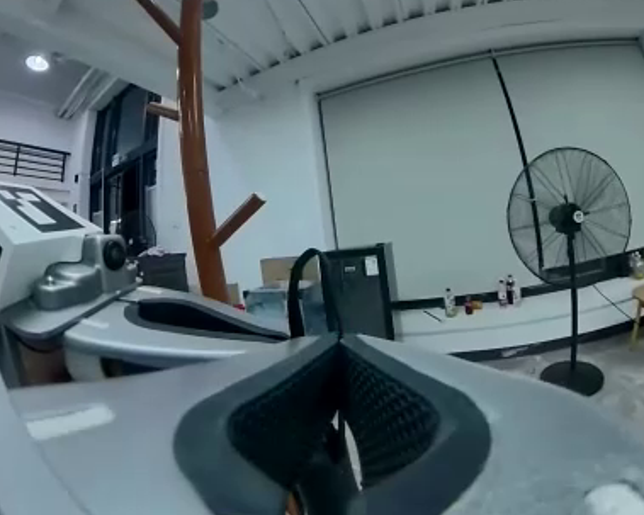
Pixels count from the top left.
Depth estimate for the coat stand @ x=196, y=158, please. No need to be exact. 0.27 m
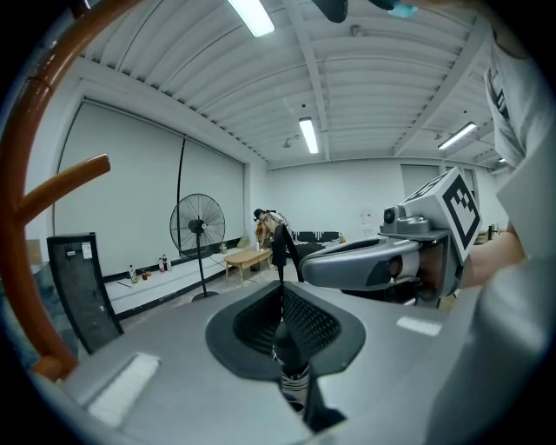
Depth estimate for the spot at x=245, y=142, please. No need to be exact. 2.67 m
